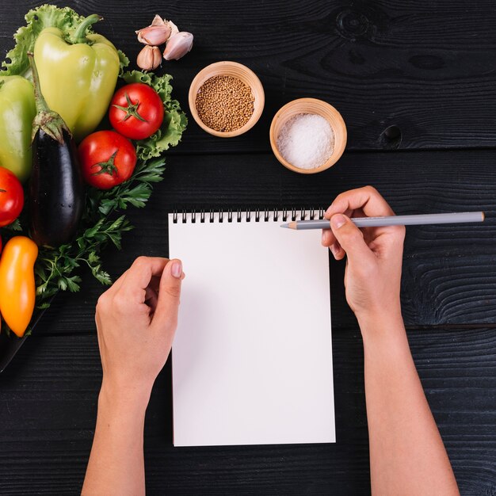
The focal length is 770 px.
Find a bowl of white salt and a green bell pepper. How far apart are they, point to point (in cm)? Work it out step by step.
Bowl of white salt: pixel (307, 135), depth ≈ 70.2 cm
Green bell pepper: pixel (77, 74), depth ≈ 65.5 cm
Difference in the image plane ≈ 20.3 cm
Depth difference = 70.2 − 65.5 = 4.7 cm
Straight-line distance = √(difference in the image plane² + depth difference²) = √(20.3² + 4.7²) = 20.8 cm
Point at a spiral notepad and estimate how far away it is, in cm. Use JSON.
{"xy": [251, 330], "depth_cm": 71.8}
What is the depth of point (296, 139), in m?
0.704
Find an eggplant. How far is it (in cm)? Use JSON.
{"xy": [54, 176], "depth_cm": 64.5}
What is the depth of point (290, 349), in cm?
71.8
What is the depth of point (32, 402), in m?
0.712
